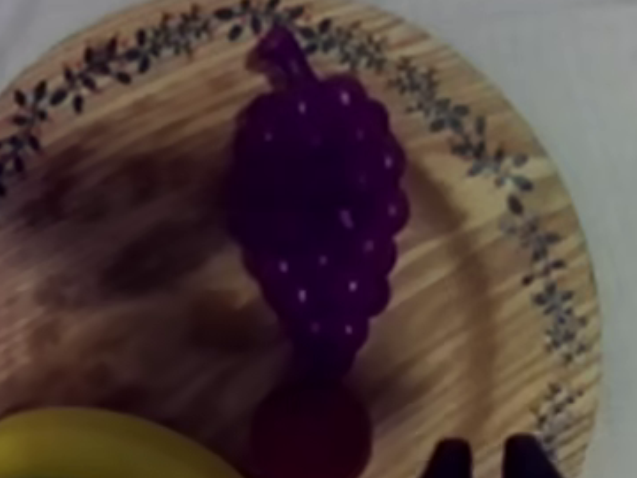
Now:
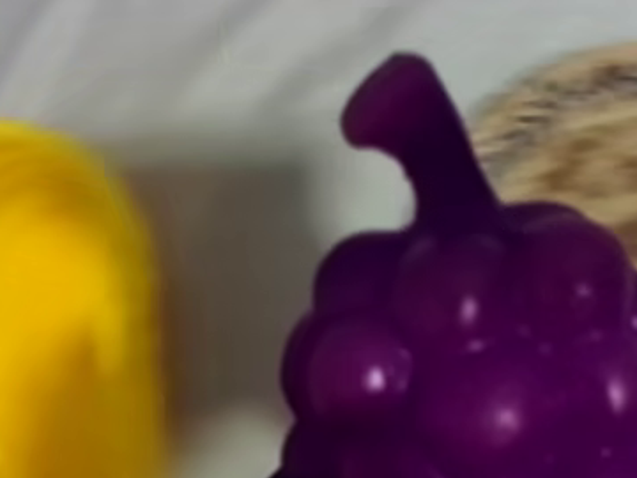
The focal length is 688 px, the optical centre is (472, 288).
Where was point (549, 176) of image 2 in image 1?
[27, 211]
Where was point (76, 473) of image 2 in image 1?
out of view
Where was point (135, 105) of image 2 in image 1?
out of view
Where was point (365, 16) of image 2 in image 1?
out of view
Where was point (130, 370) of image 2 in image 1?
out of view
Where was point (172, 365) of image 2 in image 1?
out of view
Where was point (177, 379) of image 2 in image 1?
out of view
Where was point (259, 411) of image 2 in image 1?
out of view
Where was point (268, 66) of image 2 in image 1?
out of view
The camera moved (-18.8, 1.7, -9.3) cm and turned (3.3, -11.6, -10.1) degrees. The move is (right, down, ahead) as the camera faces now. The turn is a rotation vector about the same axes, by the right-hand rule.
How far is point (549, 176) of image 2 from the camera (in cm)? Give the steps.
Match in image 1: (27, 211)
Lens distortion: too large to triangulate
Depth by eye ≈ 40.3 cm
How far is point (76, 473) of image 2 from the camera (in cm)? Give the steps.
Match in image 1: out of view, so can't triangulate
Depth by eye ≈ 36.1 cm
